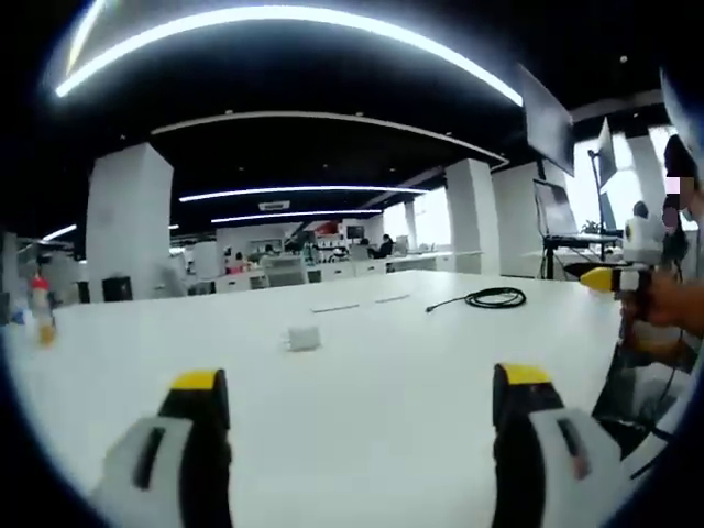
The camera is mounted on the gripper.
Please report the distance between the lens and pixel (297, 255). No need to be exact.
221cm
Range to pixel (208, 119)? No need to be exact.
199cm
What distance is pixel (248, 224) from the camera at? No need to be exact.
557cm
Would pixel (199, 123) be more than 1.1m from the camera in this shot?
yes
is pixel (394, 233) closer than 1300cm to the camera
yes
